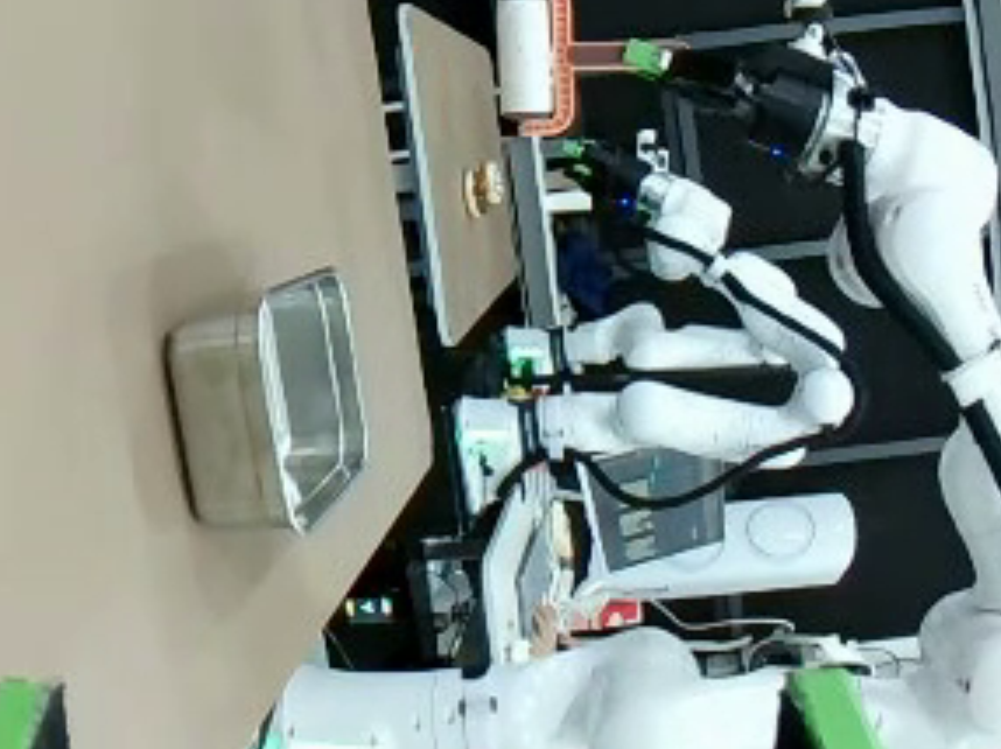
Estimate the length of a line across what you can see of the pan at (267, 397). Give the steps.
Actual span: about 11.4 cm
Edge pixels: (252, 301), (285, 530)
Apparent span = sqrt((285 - 252)^2 + (530 - 301)^2) = 231 px
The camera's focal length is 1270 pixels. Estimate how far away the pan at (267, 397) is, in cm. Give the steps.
Depth = focal length * actual span / apparent span = 1270 * 11.4 / 231 = 62.7 cm
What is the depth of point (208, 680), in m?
0.620
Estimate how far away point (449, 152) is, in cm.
208.9
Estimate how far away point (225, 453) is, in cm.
62.4
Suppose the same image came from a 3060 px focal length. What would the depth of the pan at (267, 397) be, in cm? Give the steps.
Depth = focal length * actual span / apparent span = 3060 * 11.4 / 231 = 151.0 cm
